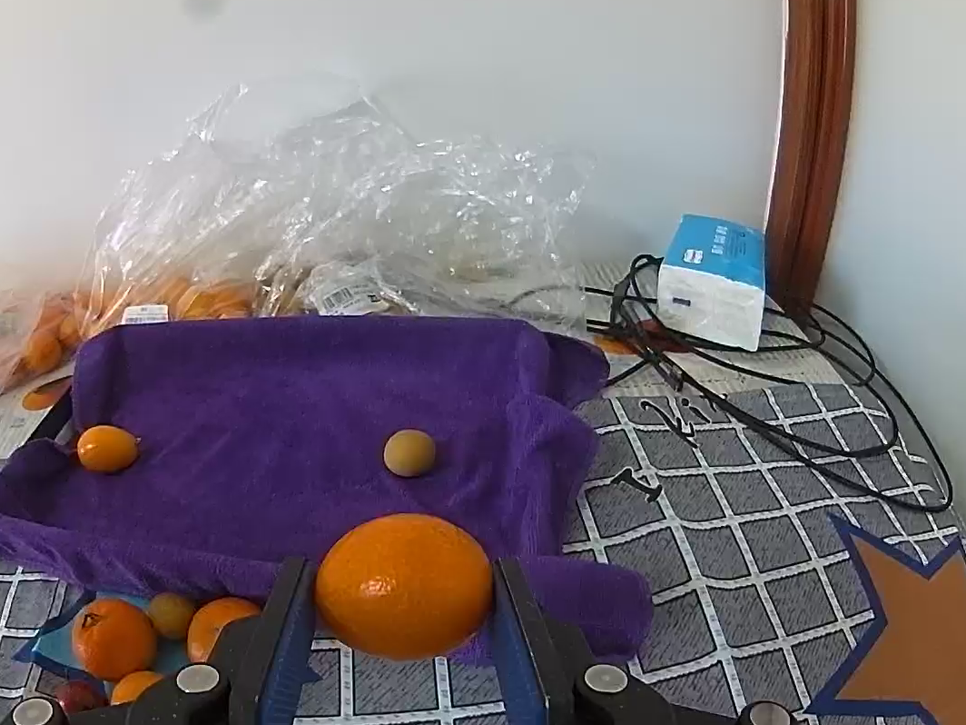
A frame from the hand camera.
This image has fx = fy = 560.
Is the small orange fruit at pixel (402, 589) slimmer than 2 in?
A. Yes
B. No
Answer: A
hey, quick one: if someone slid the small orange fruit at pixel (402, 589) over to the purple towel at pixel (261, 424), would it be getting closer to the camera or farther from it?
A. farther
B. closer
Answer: A
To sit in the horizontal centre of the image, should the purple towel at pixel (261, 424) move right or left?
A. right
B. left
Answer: A
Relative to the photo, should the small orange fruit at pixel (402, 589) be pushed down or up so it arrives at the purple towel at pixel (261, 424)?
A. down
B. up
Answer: B
